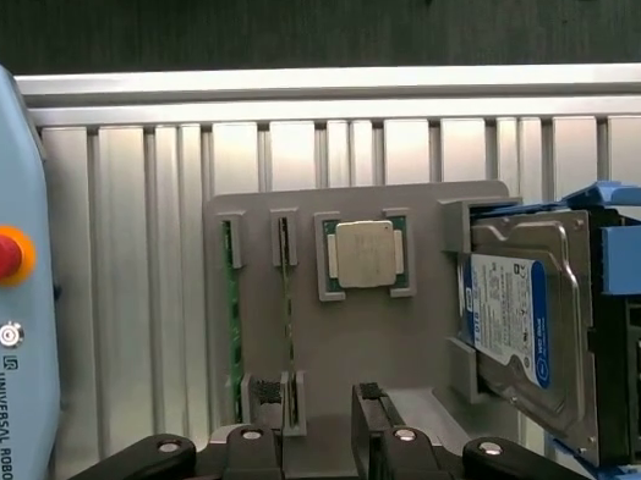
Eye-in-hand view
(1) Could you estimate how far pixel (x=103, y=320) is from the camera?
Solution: I'd say 325 mm.
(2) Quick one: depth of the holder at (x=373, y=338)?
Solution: Maybe 331 mm.
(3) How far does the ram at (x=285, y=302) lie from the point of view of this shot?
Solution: That's 323 mm.
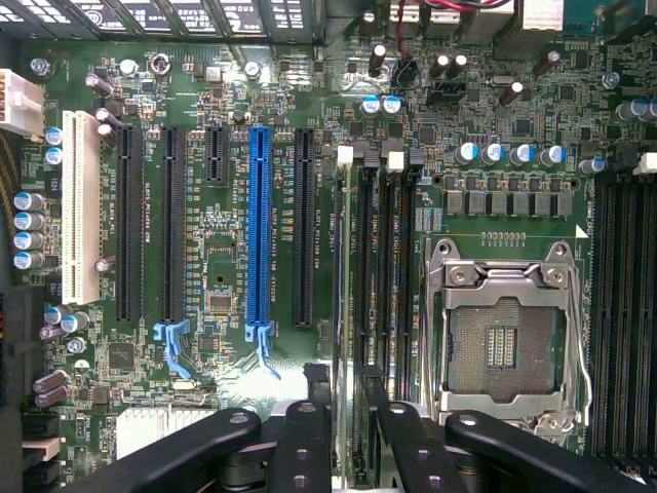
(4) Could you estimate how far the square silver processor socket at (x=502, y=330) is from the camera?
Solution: I'd say 190 mm.
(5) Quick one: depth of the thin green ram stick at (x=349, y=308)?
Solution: Maybe 191 mm.
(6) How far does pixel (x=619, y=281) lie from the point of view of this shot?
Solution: That's 189 mm.
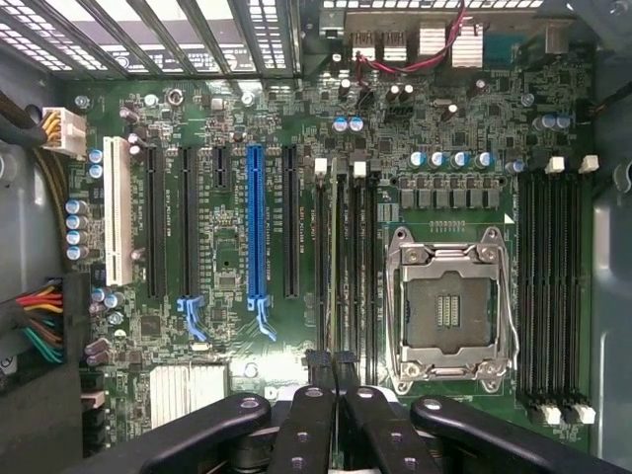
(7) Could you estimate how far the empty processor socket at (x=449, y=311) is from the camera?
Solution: I'd say 235 mm.
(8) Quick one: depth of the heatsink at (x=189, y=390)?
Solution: Maybe 231 mm.
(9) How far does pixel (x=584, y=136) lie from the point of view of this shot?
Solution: That's 236 mm.
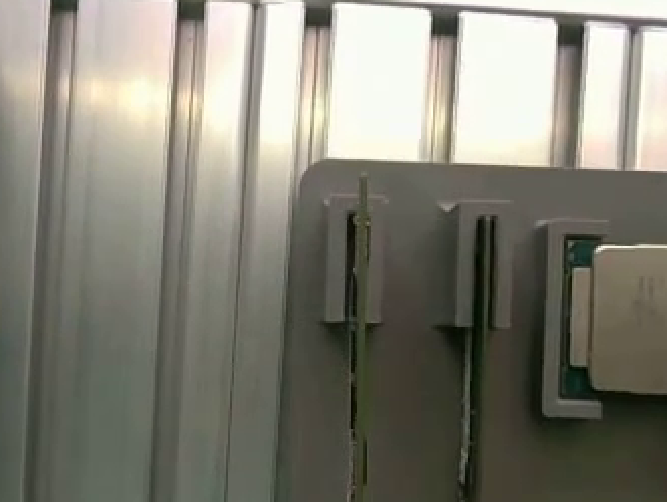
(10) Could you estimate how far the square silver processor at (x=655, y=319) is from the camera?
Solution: I'd say 230 mm.
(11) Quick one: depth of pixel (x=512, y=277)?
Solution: Maybe 243 mm.
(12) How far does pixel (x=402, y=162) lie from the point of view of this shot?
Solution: That's 248 mm.
